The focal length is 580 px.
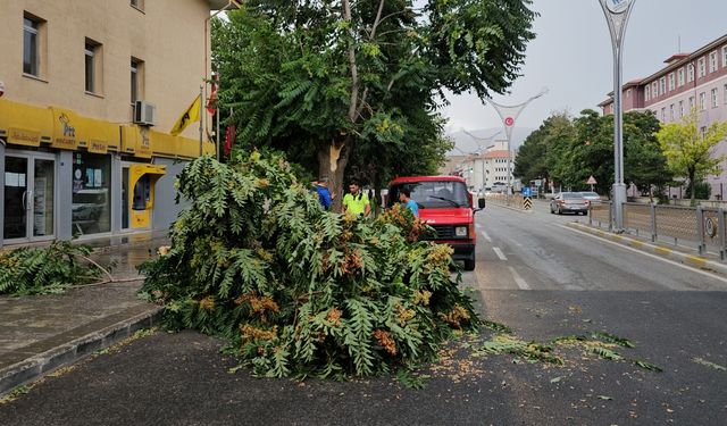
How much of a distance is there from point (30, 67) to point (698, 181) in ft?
169

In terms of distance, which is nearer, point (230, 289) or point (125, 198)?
point (230, 289)

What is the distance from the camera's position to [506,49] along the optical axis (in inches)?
548

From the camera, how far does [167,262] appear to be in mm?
6879

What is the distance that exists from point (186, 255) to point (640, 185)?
51306mm

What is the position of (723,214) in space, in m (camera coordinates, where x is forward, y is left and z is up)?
(11.59, -7.19, -0.02)

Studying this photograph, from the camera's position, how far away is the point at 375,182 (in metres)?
18.8

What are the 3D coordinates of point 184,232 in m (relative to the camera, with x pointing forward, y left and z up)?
(6.26, 1.93, -0.21)

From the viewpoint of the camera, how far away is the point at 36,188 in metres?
14.6

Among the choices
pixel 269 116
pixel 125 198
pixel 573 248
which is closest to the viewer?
pixel 269 116

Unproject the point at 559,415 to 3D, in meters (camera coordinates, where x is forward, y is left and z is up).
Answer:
(3.79, -1.28, -1.32)

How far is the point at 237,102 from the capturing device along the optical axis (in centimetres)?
1332

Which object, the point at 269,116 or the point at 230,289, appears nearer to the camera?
the point at 230,289

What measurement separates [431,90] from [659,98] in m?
63.2

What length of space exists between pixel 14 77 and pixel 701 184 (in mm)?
53749

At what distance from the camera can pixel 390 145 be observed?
1398cm

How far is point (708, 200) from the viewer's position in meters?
48.0

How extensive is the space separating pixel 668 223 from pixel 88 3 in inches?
660

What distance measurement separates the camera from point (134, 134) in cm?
1812

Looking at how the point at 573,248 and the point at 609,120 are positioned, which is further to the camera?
the point at 609,120

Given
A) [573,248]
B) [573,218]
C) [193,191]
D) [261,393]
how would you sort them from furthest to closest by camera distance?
[573,218] > [573,248] > [193,191] > [261,393]

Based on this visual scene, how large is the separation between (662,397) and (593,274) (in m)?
6.97

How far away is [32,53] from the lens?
14281 mm
